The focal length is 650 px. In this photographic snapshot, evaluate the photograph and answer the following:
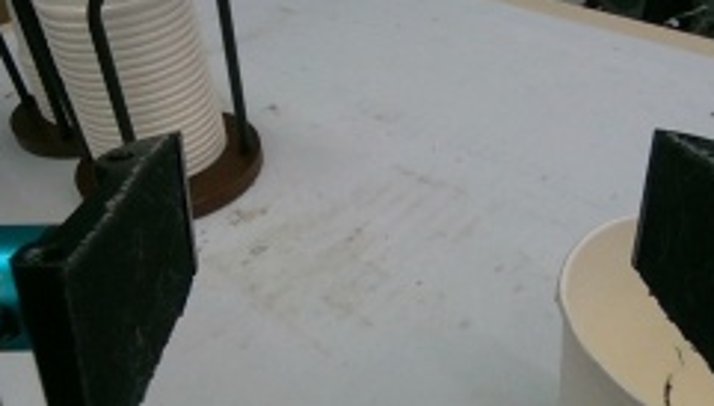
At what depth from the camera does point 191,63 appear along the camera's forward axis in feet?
1.10

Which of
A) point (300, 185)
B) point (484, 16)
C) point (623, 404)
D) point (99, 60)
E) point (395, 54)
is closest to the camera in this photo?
point (623, 404)

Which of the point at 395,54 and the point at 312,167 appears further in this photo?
the point at 395,54

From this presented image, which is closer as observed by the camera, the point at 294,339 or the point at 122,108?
the point at 294,339

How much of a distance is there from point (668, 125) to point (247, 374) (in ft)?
0.95

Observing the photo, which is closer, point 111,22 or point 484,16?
point 111,22

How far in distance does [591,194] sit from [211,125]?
0.21m

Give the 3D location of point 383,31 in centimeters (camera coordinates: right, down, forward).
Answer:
(2.2, -14.1, 52.9)

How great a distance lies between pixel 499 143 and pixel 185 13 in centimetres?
19.1

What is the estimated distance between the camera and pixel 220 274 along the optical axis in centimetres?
31.2

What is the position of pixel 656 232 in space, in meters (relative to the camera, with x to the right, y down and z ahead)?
(0.050, 0.005, 0.107)

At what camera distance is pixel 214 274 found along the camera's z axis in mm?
313

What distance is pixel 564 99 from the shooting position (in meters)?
0.42

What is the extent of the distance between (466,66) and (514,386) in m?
0.28

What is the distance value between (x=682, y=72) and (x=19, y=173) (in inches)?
17.33

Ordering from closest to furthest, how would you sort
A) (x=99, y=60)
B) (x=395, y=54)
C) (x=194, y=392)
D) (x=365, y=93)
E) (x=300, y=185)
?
(x=194, y=392) → (x=99, y=60) → (x=300, y=185) → (x=365, y=93) → (x=395, y=54)

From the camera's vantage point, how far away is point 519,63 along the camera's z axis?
46.7cm

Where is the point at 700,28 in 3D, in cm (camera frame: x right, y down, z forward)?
(89.1, -45.4, 165.4)

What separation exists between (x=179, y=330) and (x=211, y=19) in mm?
367

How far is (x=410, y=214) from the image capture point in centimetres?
33.8

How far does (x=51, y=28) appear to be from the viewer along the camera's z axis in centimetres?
30.5

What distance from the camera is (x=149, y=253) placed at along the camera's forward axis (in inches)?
3.49

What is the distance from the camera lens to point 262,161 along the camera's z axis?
38.2 centimetres
